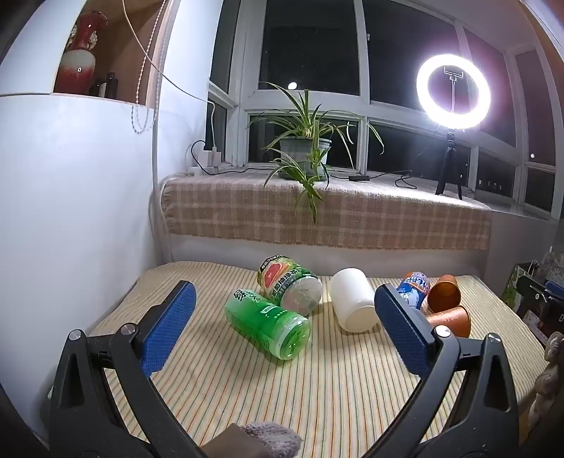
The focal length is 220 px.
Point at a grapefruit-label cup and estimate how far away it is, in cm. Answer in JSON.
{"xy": [291, 284], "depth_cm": 31.3}
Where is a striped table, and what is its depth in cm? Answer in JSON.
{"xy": [317, 388], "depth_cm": 20.9}
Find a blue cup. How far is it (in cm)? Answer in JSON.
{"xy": [412, 287], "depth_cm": 32.1}
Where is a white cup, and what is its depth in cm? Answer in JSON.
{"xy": [354, 299], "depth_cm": 29.5}
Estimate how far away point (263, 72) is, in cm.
105.7
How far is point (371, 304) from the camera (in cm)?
28.4
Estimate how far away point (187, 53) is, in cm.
47.2
